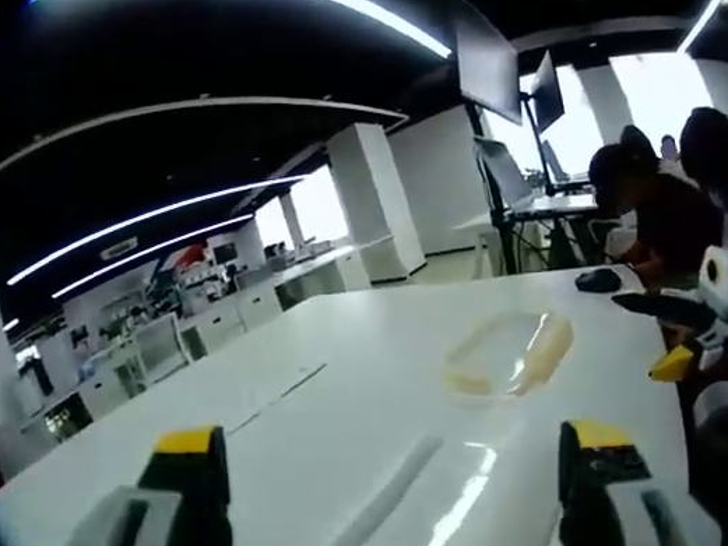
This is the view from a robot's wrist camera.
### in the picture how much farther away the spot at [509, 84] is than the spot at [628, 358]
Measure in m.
0.56 m

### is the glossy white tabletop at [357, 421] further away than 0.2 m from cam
Yes

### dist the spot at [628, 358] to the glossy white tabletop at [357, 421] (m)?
0.37 m

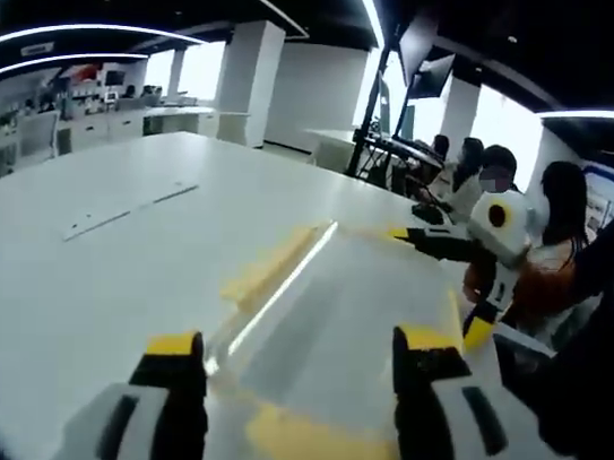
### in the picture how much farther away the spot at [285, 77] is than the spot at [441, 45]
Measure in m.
1.64 m

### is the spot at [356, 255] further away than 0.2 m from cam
Yes

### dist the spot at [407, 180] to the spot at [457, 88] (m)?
3.12 m

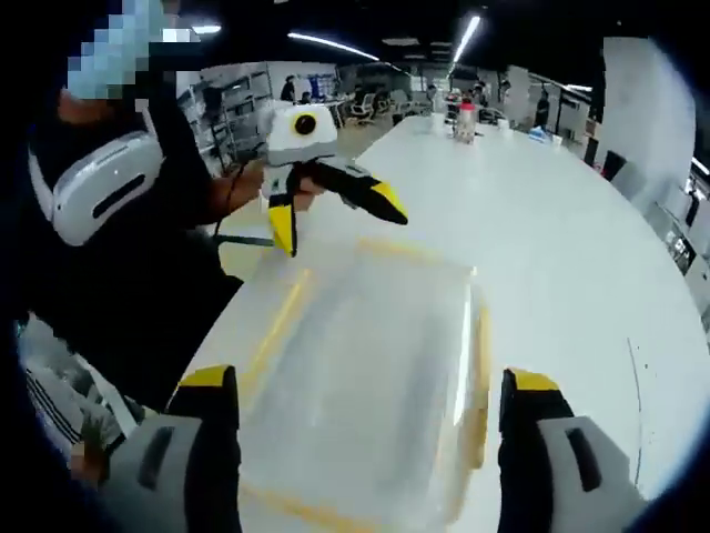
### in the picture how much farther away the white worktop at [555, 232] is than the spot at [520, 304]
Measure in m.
0.10 m

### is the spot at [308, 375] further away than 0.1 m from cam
Yes

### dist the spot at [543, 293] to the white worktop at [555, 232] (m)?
0.19 m

